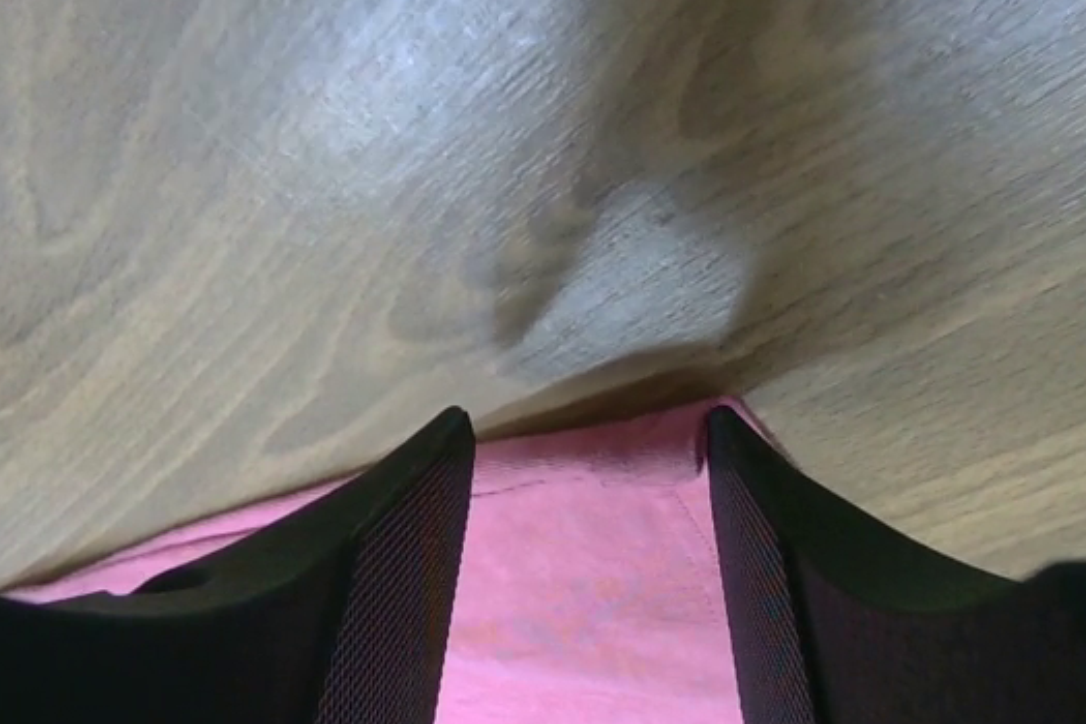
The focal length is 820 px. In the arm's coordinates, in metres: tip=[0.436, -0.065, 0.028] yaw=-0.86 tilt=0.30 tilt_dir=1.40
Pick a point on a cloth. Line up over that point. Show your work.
Cloth: at (586, 675)
Where the gripper would land: (598, 380)
Gap right in the picture ~ -0.007 m
Gap up in the picture ~ -0.115 m
Picture right, in the arm's axes = (cos(yaw), sin(yaw)) = (cos(-0.86), sin(-0.86)) = (0.652, -0.758)
Picture up, in the arm's axes = (-sin(yaw), cos(yaw)) = (0.758, 0.652)
Move = gap right * picture right + gap up * picture up = -0.007 * (0.652, -0.758) + (-0.115) * (0.758, 0.652) = (-0.092, -0.070) m
Goal = tip + move = (0.436, -0.065) + (-0.092, -0.070) = (0.344, -0.135) m
Distance to move = sqrt((-0.092)**2 + (-0.070)**2) = 0.116 m
Lined up before the move (within 0.02 m)? 0.116 >= 0.02, so no
